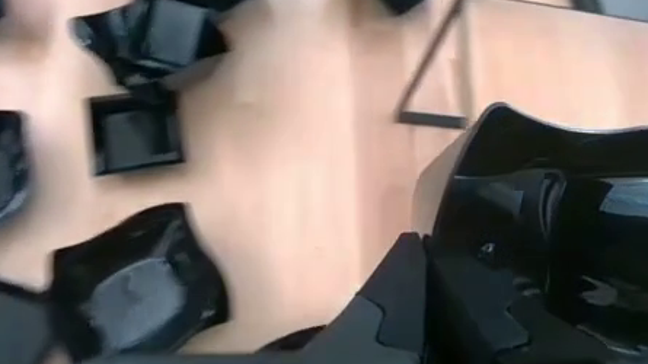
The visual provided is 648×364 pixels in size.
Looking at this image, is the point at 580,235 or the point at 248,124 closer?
the point at 580,235

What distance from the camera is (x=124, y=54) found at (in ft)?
1.183

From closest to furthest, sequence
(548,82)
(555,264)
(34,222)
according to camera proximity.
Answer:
1. (555,264)
2. (548,82)
3. (34,222)

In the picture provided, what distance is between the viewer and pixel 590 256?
11.7cm

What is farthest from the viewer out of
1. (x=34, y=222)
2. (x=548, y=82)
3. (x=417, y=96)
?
(x=417, y=96)

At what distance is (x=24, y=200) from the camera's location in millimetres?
342

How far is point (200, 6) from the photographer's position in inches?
14.84

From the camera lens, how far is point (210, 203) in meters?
0.357

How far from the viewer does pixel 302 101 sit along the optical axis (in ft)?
1.295

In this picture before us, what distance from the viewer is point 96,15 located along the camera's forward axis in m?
0.365

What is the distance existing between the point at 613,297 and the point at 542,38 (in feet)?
0.645

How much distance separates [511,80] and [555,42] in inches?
1.71

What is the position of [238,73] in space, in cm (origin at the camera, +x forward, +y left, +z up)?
(39.7, 6.9, 8.8)

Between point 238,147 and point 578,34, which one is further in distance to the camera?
point 238,147

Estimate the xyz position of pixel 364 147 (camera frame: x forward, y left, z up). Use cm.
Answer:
(38.7, -3.4, 2.8)

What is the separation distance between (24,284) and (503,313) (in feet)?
1.120

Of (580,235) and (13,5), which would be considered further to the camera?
(13,5)

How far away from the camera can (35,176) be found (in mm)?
350

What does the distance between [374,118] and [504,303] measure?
1.100 feet

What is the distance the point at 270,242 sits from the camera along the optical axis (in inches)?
13.84

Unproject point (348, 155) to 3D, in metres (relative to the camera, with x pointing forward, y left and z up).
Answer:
(0.383, -0.021, 0.022)

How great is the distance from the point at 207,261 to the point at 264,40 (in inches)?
7.90

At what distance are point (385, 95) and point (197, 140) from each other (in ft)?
0.518
